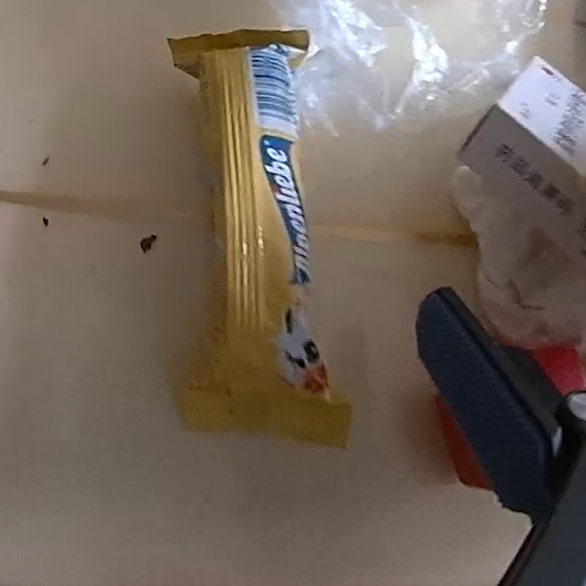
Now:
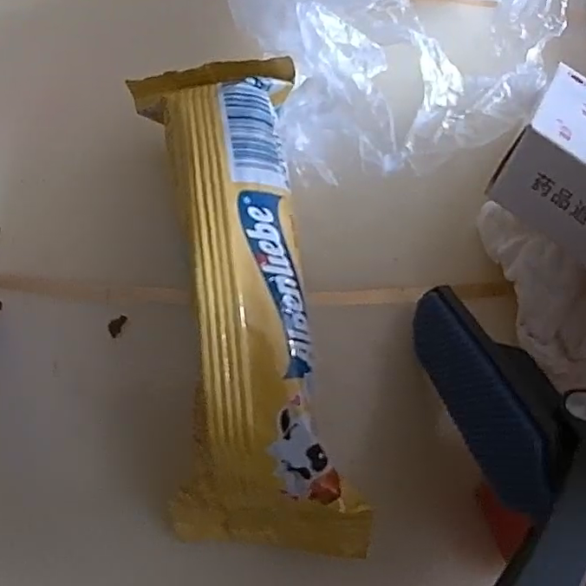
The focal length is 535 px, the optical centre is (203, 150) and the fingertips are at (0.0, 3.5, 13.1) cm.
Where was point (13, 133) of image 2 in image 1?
[60, 75]
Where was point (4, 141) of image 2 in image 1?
[52, 81]
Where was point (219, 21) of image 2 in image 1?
out of view
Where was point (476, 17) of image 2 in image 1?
[467, 8]
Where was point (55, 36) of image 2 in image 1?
out of view
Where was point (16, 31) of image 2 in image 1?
out of view
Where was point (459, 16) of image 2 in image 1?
[452, 5]
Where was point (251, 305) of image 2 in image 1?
[267, 225]
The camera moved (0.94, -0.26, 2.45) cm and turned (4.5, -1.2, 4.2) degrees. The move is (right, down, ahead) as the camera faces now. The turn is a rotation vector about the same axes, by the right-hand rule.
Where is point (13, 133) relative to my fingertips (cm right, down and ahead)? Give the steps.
Match in image 1: (60, 75)
Lens distortion: small
Without the rotation = (60, 75) rotated by (-4.5, 1.2, -4.2) degrees = (69, 128)
Parallax in x = 69 - 13 = 56 px
Pixels from centre = 69 - 203 = -134 px
Depth = (focal length * move right - pixels from centre * move ahead) / parallax = (535 * 0.94 - (-134) * 2.45) / 56 = (502.9 - (-328.3)) / 56 = 831.2 / 56 = 14.8 cm
Right of the camera ~ -5.5 cm
Down from the camera ~ -0.5 cm
Offset = (right, down, depth) - fingertips = (-5.5, -0.5, 14.8) - (0.0, 3.5, 13.1) = (-5.5, -4.0, 1.7) cm
If I closed now, would that point be between the fingertips? no
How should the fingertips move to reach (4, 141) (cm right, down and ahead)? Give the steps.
Match in image 1: (52, 81)
Lens distortion: small
Without the rotation = (52, 81) rotated by (-4.5, 1.2, -4.2) degrees = (62, 134)
Parallax in x = 62 - 4 = 58 px
Pixels from centre = 62 - 203 = -141 px
Depth = (focal length * move right - pixels from centre * move ahead) / parallax = (535 * 0.94 - (-141) * 2.45) / 58 = (502.9 - (-345.45)) / 58 = 848.35 / 58 = 14.6 cm
Right of the camera ~ -5.7 cm
Down from the camera ~ -0.3 cm
Offset = (right, down, depth) - fingertips = (-5.7, -0.3, 14.6) - (0.0, 3.5, 13.1) = (-5.7, -3.8, 1.5) cm
If I closed now, would that point be between the fingertips? no
